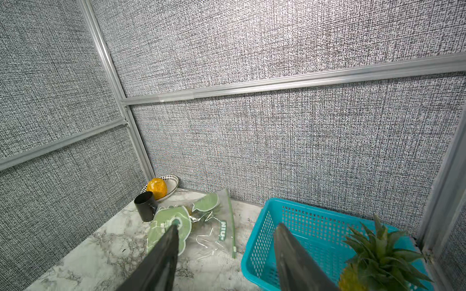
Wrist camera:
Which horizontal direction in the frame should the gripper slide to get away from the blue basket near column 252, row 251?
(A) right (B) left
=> (B)
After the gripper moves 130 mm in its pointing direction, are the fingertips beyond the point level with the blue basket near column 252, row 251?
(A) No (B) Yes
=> (A)
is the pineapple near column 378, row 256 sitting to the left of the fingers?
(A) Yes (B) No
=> (B)
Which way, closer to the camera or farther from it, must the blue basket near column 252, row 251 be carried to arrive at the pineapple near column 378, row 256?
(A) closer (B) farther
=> (A)
